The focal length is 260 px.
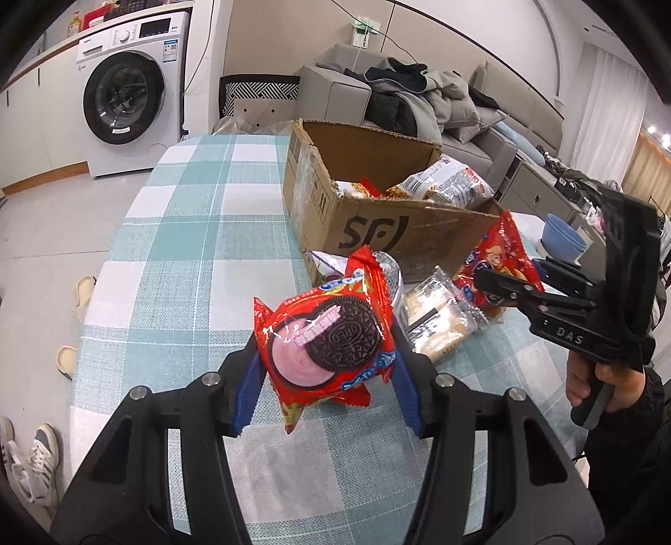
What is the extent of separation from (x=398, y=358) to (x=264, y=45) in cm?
229.0

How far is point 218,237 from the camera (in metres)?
0.320

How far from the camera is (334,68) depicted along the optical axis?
61.32 inches

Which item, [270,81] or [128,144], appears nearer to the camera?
[128,144]

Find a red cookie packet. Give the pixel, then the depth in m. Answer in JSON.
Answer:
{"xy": [327, 344], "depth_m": 0.093}

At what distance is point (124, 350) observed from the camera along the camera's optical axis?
0.184 m

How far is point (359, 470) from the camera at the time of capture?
163 mm

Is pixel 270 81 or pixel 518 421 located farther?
pixel 270 81

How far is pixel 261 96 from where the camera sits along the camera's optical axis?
1.742m

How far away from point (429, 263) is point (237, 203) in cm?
29.1

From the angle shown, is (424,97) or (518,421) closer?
(518,421)

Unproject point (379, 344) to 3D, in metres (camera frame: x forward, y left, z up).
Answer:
(0.097, -0.020, -0.032)

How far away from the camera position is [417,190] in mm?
281

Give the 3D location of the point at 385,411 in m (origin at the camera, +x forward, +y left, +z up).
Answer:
(0.207, -0.053, -0.138)

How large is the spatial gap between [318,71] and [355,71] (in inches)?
20.00

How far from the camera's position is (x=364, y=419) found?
200mm

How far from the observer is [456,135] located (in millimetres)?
1656

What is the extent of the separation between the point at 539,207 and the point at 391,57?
5.345 feet
